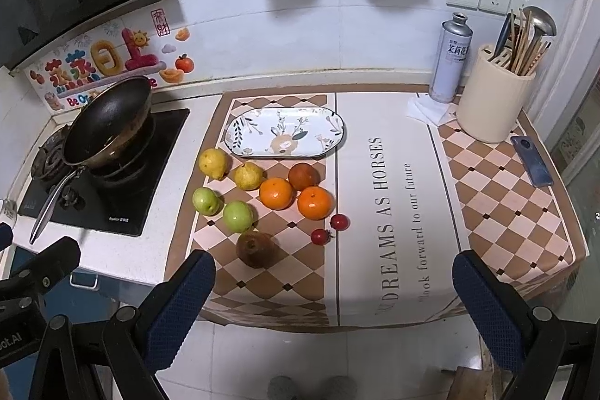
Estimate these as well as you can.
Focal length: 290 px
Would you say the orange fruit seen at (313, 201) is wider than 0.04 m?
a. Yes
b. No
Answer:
a
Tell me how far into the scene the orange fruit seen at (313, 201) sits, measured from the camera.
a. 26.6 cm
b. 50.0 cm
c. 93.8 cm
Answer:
b
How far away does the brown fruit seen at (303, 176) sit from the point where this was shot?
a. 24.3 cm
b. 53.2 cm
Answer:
b
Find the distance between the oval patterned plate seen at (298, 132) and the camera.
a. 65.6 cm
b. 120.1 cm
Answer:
a
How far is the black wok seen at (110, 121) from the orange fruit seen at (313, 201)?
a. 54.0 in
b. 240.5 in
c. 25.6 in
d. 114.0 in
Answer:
c
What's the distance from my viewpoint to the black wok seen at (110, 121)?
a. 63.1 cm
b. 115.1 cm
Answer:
a
